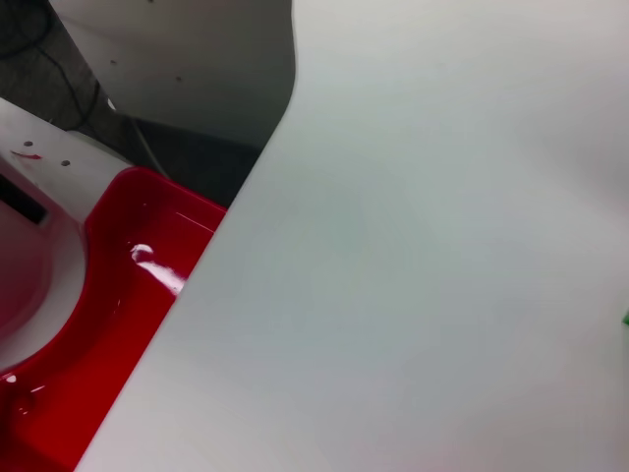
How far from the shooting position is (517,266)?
21.4cm

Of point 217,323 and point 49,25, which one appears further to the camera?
point 49,25

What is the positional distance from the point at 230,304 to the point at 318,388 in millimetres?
43

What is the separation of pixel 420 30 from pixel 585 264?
0.364ft

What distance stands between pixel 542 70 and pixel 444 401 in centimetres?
13.4

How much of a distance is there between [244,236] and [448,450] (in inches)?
3.98

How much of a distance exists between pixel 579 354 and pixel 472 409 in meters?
0.042

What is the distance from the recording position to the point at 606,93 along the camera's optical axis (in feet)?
0.766

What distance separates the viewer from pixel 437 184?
22.3cm

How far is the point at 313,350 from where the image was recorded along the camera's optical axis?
8.10 inches

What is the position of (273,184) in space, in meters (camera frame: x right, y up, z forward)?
(-0.018, 0.021, 0.223)

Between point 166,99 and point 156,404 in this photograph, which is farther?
point 166,99

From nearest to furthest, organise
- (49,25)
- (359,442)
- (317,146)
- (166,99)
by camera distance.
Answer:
(359,442), (317,146), (166,99), (49,25)

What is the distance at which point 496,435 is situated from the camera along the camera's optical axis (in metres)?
0.198

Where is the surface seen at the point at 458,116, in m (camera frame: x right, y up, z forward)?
(0.053, 0.048, 0.231)

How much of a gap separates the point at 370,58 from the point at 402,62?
1.3 centimetres

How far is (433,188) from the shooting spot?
223 mm

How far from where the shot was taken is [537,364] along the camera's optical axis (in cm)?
20.4

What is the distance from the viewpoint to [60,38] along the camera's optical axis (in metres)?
1.110

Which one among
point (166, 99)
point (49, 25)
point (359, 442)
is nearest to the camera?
point (359, 442)

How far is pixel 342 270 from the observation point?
0.214m

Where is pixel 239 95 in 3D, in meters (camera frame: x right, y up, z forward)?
(-0.113, 0.201, 0.834)

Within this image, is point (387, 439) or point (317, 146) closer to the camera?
point (387, 439)
